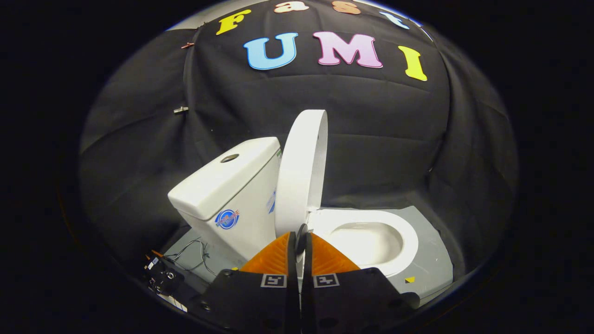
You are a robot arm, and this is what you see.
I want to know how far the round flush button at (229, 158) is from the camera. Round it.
about 34 centimeters
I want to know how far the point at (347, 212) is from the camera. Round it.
about 56 centimeters
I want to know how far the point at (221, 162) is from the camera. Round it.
about 32 centimeters
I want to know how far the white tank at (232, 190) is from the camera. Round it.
about 25 centimeters
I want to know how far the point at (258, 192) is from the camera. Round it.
about 34 centimeters
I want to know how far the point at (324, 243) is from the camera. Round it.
about 11 centimeters
